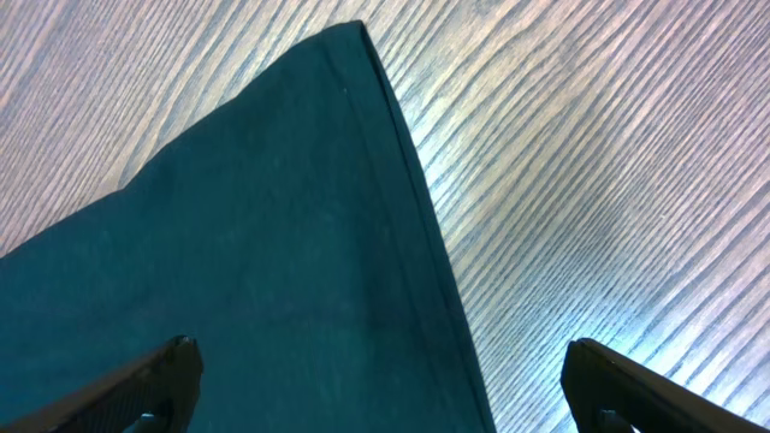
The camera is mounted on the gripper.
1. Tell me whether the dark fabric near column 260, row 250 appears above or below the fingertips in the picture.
above
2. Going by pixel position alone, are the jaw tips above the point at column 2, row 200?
no
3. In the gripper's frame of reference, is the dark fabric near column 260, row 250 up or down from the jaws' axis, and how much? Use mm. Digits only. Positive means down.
39
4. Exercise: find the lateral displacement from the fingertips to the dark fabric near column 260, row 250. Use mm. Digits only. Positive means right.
-69
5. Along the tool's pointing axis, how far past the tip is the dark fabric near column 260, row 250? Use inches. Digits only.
4.8
